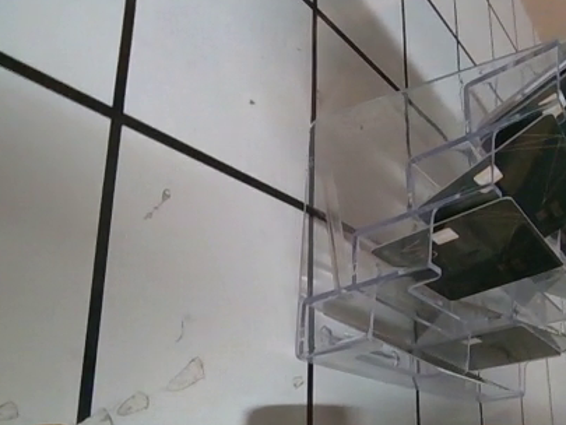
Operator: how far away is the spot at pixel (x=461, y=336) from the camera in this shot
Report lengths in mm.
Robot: 273 millimetres
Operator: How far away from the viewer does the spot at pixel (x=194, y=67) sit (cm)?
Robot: 18.9 centimetres
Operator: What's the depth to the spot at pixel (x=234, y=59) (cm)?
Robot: 20.8 centimetres
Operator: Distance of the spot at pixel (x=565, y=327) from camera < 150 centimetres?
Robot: yes
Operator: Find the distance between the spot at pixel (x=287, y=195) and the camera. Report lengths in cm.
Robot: 22.0 centimetres
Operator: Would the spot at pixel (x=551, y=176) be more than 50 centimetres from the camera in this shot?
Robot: no
